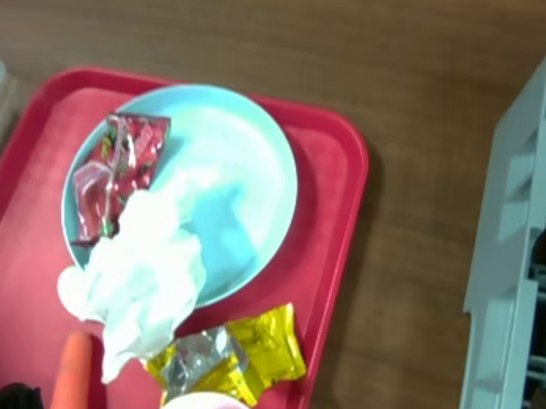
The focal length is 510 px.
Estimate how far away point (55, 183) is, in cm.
43.0
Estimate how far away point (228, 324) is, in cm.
32.7
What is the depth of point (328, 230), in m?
0.384
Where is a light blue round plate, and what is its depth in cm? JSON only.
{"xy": [227, 139], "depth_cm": 41.3}
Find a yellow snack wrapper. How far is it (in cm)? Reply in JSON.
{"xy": [230, 359], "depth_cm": 31.5}
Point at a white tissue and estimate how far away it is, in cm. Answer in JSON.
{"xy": [139, 282], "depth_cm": 34.0}
